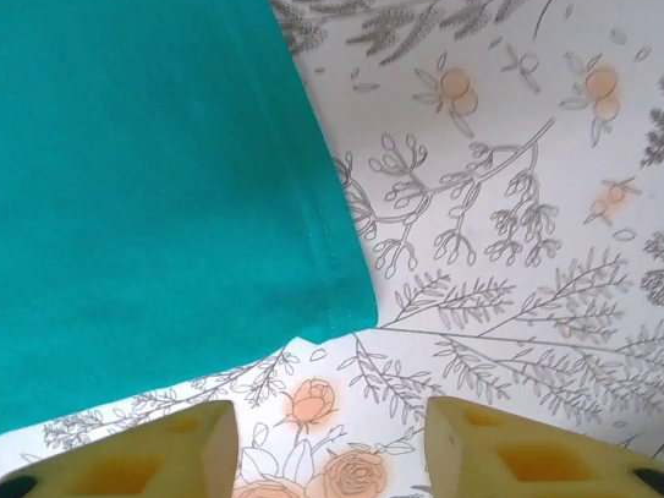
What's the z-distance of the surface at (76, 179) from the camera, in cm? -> About 16.2 cm from the camera.
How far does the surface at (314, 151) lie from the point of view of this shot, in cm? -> Roughly 17.2 cm.
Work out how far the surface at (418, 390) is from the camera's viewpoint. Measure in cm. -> Around 19.5 cm.
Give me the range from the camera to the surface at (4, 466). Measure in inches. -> I'd say 7.1 in.
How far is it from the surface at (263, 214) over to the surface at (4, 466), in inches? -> Around 5.5 in.
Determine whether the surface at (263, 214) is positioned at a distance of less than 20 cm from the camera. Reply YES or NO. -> YES
